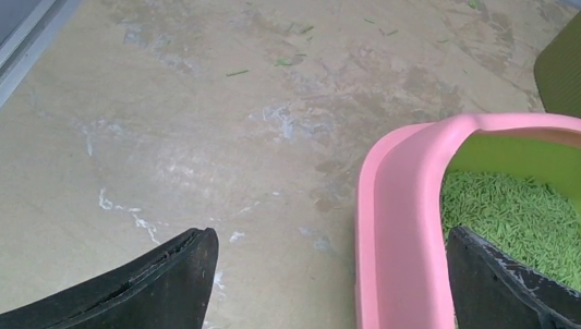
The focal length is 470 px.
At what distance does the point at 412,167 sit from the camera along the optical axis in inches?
11.93

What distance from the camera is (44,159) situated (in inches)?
15.79

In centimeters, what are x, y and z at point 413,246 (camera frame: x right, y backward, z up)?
(7.8, -28.7, -5.2)

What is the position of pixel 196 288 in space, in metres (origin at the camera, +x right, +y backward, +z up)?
(-0.025, -0.132, -0.034)

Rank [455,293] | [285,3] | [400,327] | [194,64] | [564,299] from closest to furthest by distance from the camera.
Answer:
1. [564,299]
2. [455,293]
3. [400,327]
4. [194,64]
5. [285,3]

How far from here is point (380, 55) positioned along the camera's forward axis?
50.4cm

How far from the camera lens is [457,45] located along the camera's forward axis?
53.2cm

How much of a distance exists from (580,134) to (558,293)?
0.307 meters

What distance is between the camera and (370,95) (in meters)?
0.481

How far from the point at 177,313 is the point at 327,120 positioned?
14.08 inches

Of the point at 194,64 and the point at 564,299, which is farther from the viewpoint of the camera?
the point at 194,64

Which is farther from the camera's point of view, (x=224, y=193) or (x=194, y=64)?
(x=194, y=64)

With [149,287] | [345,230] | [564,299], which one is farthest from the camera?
[345,230]

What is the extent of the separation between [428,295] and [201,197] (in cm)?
21.7

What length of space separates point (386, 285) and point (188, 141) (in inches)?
8.62

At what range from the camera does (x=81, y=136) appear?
41.4cm

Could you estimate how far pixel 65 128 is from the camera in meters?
0.414

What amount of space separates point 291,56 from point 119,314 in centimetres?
41.8

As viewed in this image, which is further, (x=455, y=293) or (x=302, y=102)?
(x=302, y=102)

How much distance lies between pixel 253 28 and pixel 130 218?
0.732 ft

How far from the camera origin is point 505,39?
55.1 cm

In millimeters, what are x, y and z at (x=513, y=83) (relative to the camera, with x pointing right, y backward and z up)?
(266, -526, 97)

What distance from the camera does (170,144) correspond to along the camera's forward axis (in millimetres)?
424
